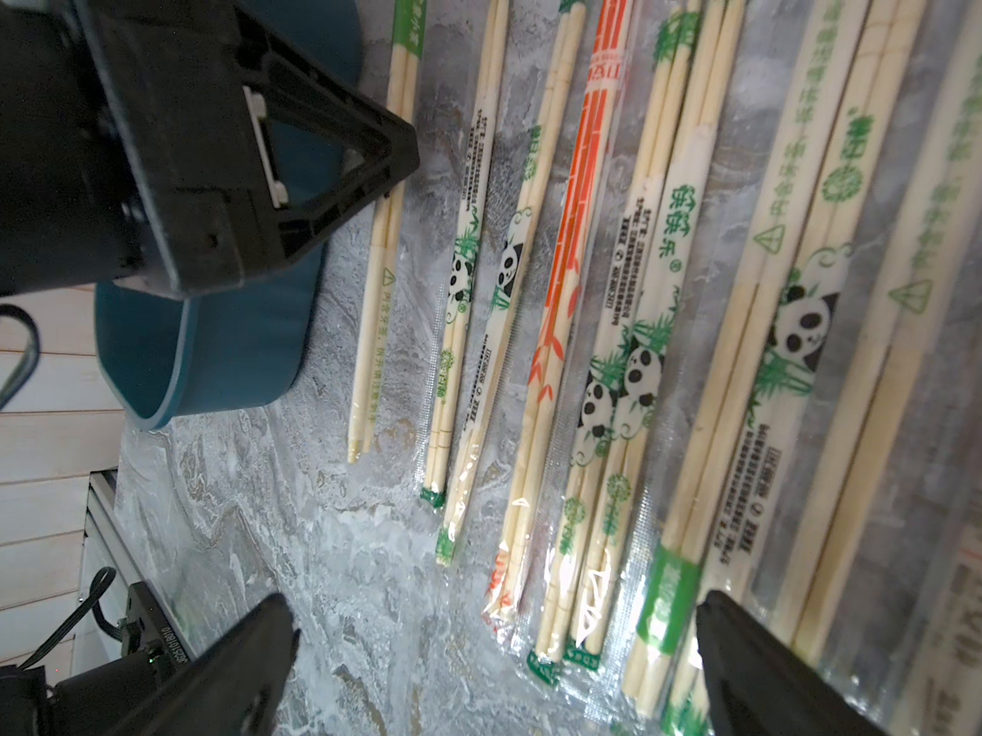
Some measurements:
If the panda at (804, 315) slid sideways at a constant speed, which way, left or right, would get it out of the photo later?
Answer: left
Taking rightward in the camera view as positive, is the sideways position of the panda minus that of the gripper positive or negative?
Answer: positive
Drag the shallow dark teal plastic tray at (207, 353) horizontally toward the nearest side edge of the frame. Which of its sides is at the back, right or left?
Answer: right
